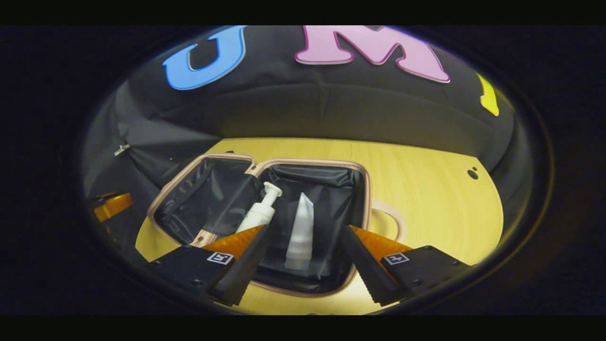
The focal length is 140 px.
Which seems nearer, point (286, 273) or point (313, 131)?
point (286, 273)

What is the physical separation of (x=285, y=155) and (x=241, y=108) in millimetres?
233

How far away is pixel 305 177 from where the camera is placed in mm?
300

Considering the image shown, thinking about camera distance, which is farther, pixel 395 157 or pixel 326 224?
pixel 395 157

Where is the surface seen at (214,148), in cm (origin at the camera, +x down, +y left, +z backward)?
(-16.6, 39.5, -52.5)

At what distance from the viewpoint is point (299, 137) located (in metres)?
0.47

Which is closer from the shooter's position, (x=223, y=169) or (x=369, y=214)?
(x=369, y=214)

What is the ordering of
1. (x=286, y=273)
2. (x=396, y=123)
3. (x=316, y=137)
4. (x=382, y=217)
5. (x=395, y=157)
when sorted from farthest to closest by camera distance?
1. (x=316, y=137)
2. (x=395, y=157)
3. (x=396, y=123)
4. (x=382, y=217)
5. (x=286, y=273)

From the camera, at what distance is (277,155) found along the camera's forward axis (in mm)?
413

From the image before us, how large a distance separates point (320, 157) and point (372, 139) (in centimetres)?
18.9

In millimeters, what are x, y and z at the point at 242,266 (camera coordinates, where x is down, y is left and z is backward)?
(61, 39, -68)

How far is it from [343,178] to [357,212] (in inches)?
3.56

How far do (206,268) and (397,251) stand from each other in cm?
13.0

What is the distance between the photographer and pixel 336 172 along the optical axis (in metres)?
0.29

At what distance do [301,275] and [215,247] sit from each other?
17.2 centimetres

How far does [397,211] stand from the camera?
0.20m

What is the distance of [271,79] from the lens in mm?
253

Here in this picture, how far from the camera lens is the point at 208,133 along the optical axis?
474mm

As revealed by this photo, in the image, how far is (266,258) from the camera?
213mm

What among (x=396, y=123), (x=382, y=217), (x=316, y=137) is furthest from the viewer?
(x=316, y=137)

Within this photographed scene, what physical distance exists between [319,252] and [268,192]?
157mm

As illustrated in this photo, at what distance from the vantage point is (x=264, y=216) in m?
0.23

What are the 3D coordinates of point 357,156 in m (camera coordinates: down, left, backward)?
(-0.082, -0.153, -0.383)
